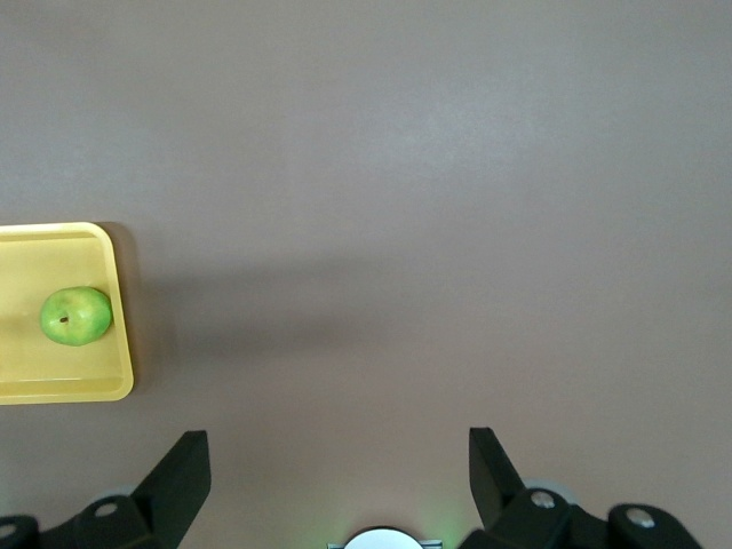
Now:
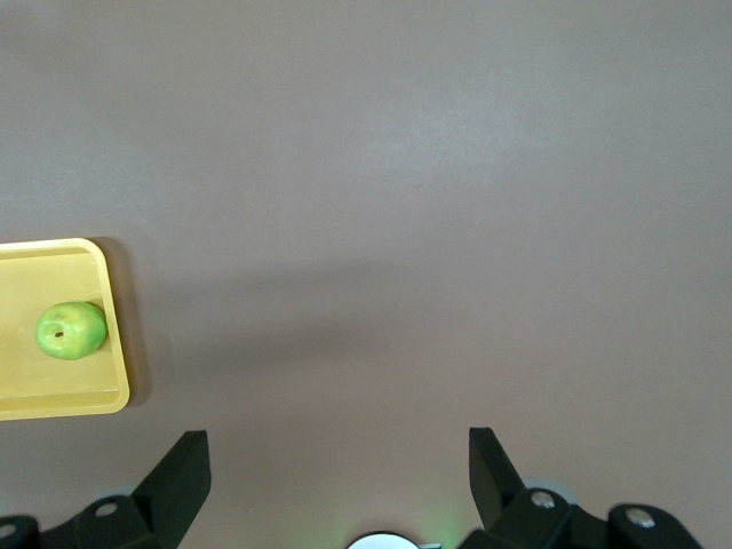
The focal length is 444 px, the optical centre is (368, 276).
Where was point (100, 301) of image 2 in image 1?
[106, 287]
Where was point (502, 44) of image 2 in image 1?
[524, 37]
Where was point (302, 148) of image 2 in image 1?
[316, 137]
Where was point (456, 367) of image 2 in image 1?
[465, 365]
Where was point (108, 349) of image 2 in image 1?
[112, 336]
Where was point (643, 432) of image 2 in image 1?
[649, 435]
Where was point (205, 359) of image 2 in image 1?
[210, 349]
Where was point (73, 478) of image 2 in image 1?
[74, 464]
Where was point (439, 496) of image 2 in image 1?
[442, 493]
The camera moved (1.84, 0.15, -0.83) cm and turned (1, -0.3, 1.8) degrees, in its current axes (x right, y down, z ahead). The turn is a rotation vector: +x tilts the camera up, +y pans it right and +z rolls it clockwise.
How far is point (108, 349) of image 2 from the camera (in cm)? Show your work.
In image 1: (112, 336)
Lens distortion: small
With the camera's turn undone = (112, 336) rotated by (-1, 0.3, -1.8) degrees = (117, 352)
Disparity in x = 117 - 108 = 9 px, too small to triangulate
Estimated depth ~ 66.1 cm
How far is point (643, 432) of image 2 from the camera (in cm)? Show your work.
In image 1: (649, 435)
Lens distortion: small
With the camera's turn undone = (649, 435) rotated by (-1, 0.3, -1.8) degrees = (659, 435)
Disparity in x = 659 - 643 = 16 px
Pixels from centre = 659 - 368 = 291 px
Depth = (focal length * move right - pixels from centre * move ahead) / disparity = (444 * 1.84 - 291 * (-0.83)) / 16 = (816.96 - (-241.53)) / 16 = 1058.49 / 16 = 66.2 cm
